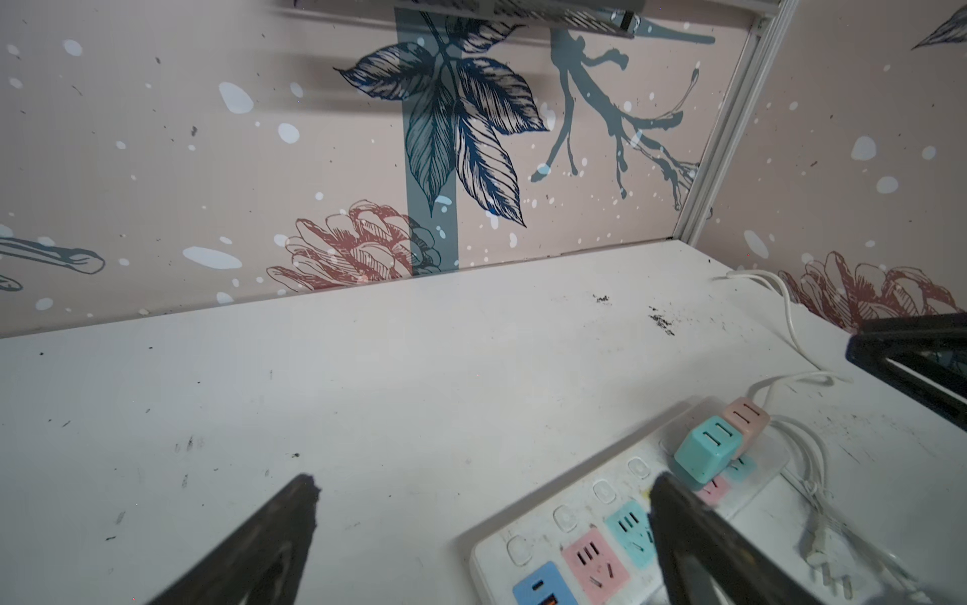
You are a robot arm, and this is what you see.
Query: Is it the power strip or the pink plug @ [743, 414] that's farther from the camera? Reply in plain English.
Result: The pink plug is the farther one.
Query: The teal plug @ [713, 442] — real length? Reply in plain English.
Result: About 4.9 cm, I think.
Query: Find the depth of the teal plug @ [713, 442]. Reply in plain English.
Result: It's about 26.3 cm away.
